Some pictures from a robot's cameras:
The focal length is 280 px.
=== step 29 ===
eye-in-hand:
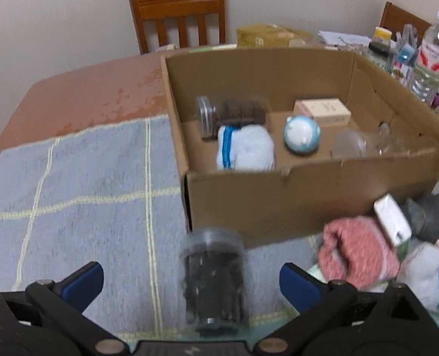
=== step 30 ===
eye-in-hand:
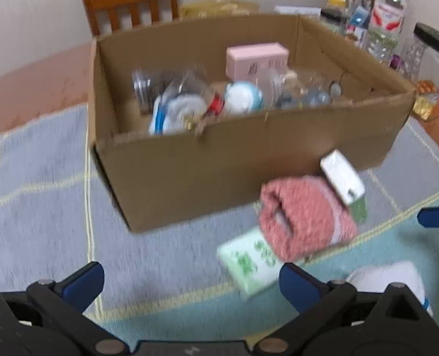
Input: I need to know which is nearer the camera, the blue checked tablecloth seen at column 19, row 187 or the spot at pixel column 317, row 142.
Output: the spot at pixel column 317, row 142
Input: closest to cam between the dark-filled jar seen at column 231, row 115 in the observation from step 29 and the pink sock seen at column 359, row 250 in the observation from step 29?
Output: the pink sock
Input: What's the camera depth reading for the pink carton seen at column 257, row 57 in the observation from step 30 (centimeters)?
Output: roughly 33.2 centimeters
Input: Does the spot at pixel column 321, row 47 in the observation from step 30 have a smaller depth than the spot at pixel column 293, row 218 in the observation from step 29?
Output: nope
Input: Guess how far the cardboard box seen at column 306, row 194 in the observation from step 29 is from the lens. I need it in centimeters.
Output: roughly 19.4 centimeters
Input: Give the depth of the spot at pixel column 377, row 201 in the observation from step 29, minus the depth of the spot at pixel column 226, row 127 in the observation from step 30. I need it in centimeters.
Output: 5.8 centimeters
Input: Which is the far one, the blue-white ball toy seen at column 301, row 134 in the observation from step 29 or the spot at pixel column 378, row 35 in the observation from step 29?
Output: the spot at pixel column 378, row 35 in the observation from step 29
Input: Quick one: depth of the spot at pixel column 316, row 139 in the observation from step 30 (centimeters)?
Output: roughly 20.2 centimeters
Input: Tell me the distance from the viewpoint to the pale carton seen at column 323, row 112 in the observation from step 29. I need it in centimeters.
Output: roughly 37.3 centimeters
